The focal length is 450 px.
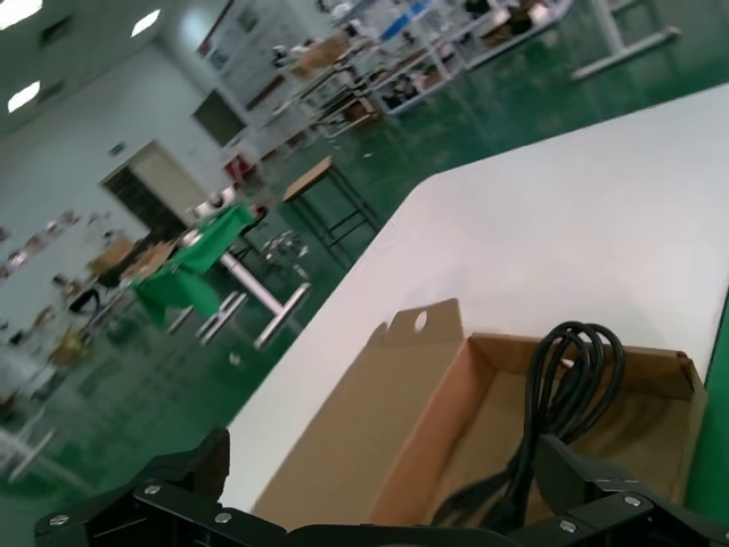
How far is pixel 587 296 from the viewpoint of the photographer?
1.366ft

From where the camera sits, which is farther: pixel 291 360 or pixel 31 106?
pixel 31 106

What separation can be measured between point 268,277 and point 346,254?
880 millimetres

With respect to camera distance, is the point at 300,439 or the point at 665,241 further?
the point at 300,439

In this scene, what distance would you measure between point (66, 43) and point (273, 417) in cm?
561.2

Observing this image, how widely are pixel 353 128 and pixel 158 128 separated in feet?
8.219

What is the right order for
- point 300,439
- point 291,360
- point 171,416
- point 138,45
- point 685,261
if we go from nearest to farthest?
1. point 685,261
2. point 300,439
3. point 291,360
4. point 171,416
5. point 138,45

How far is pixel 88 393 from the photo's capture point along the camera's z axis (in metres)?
4.139

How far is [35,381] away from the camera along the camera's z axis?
4964 mm

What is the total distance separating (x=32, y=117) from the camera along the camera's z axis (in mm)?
5014

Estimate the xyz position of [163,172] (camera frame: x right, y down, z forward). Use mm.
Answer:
(-2437, -1209, 5474)

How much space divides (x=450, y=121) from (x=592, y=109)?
1334 millimetres

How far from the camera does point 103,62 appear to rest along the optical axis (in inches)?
206.22

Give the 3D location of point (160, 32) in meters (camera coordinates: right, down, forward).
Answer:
(-2.460, -2.911, 5.400)

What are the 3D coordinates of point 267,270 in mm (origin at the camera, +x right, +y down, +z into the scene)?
(-743, -2, 3528)

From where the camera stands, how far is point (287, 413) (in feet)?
1.926

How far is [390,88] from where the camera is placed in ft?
13.582

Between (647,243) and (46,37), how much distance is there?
566.4 cm

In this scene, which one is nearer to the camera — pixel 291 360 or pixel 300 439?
pixel 300 439

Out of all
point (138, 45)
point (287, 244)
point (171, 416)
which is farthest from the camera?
point (138, 45)

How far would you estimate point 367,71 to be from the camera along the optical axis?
4119 mm

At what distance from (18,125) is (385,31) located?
4240 millimetres

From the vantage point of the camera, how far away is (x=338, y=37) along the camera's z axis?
3.992 metres
